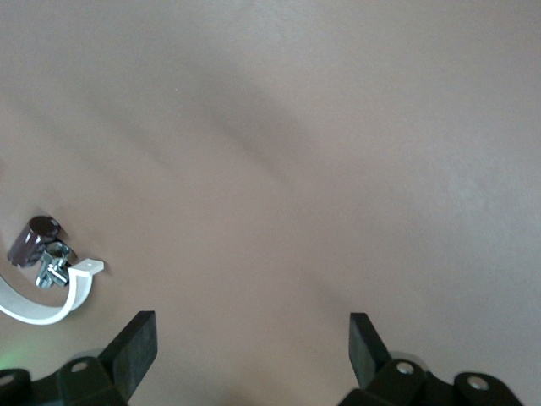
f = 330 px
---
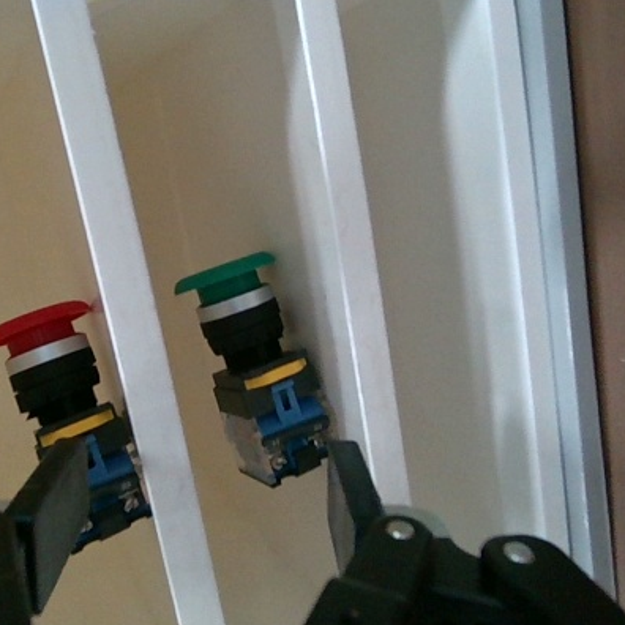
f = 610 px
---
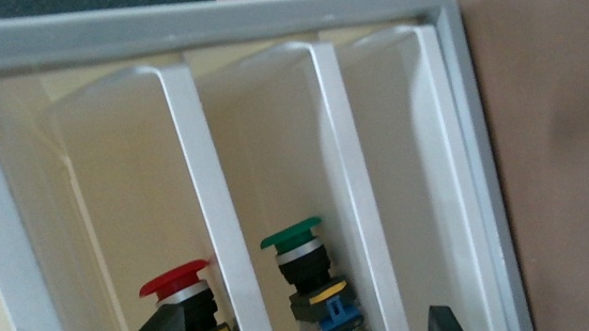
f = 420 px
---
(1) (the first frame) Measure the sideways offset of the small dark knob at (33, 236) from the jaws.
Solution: Left by 24.0 cm.
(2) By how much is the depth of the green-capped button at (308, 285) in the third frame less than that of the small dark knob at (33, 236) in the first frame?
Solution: 10.1 cm.
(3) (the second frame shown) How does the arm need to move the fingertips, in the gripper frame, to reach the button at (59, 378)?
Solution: Left by 4.7 cm, up by 2.2 cm, forward by 2.9 cm.
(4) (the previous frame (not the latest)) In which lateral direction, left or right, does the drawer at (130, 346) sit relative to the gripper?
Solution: Left.
